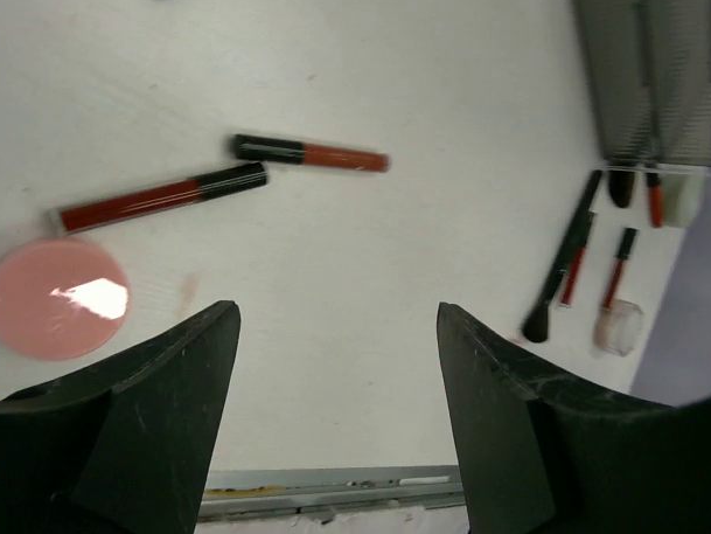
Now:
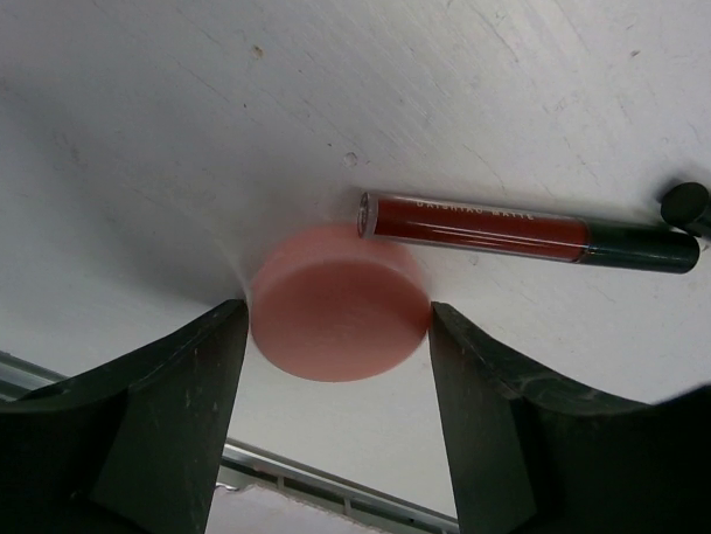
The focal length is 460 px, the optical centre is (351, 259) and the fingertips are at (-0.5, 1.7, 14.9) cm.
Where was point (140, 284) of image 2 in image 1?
out of view
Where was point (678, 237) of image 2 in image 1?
[251, 165]
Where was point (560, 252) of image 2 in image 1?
[188, 197]
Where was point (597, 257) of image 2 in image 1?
[210, 192]
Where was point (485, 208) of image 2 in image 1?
[130, 191]
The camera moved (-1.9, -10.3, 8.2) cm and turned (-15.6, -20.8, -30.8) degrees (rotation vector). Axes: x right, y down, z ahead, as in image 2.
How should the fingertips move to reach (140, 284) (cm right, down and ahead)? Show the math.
Match in image 1: out of view, so can't triangulate
Estimated depth ≈ 14.1 cm
Right of the camera = (x − centre x) × depth ÷ focal length = (140 − 351) × 14.1 ÷ 460 = -6.5 cm
Down from the camera = (y − centre y) × depth ÷ focal length = (284 − 259) × 14.1 ÷ 460 = 0.8 cm
From the fingertips = (right, down, depth) − fingertips = (-6.5, 0.8, 14.1) − (-0.5, 1.7, 14.9) = (-6.0, -0.9, -0.8) cm
If I closed now, would that point be between the fingertips? no
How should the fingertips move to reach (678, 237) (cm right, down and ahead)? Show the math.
Match in image 1: (251, 165)
Lens distortion: small
Without the rotation = (251, 165) rotated by (15.6, 20.8, 30.8) degrees = (518, 29)
Parallax in y = 29 − 237 = -208 px
Pixels from centre = 29 − 259 = -230 px
Depth = (focal length × move down − pixels from centre × move ahead) ÷ parallax = (460 × (-10.3) − (-230) × 8.2) ÷ (-208) = (-4738 − (-1886)) ÷ (-208) = -2852 ÷ (-208) = 13.7 cm
Right of the camera ≈ 9.9 cm
Down from the camera ≈ -0.6 cm
From the fingertips = (right, down, depth) − fingertips = (9.9, -0.6, 13.7) − (-0.5, 1.7, 14.9) = (10.4, -2.3, -1.2) cm
If I closed now, would that point be between the fingertips? no
